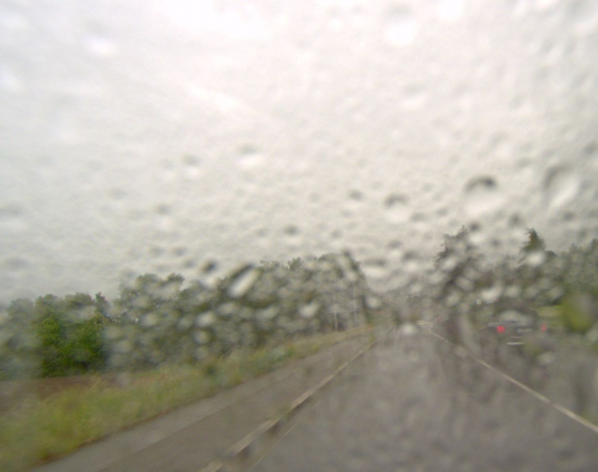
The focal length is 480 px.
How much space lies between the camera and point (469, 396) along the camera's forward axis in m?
8.37

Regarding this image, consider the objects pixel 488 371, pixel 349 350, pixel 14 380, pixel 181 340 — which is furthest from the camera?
pixel 14 380

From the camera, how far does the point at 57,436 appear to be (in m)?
6.86

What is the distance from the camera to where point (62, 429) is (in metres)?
7.42

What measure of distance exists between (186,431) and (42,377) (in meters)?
73.5

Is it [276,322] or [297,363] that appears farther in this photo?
[276,322]

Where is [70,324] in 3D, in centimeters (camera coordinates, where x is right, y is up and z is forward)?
(-3535, -1524, 8716)

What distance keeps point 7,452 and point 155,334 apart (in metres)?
65.7

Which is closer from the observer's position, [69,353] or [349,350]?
[349,350]

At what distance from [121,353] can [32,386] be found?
36.5ft

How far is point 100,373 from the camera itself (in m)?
69.5

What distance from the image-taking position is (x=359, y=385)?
36.3 ft

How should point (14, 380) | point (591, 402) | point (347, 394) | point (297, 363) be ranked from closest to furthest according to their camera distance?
point (591, 402) < point (347, 394) < point (297, 363) < point (14, 380)

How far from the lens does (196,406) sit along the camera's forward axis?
8.85 m

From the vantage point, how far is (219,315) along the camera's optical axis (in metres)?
59.0

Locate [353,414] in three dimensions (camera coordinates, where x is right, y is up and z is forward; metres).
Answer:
(0.91, -2.95, 7.63)

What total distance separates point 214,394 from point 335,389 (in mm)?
2785

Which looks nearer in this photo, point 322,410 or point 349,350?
point 322,410

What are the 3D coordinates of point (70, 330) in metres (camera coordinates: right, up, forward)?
(-34.95, -15.96, 86.11)

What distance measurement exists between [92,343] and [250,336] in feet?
87.8

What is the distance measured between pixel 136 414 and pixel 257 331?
51121 millimetres

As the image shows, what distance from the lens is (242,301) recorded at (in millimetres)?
60318

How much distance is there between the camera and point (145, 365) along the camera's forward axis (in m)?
69.8
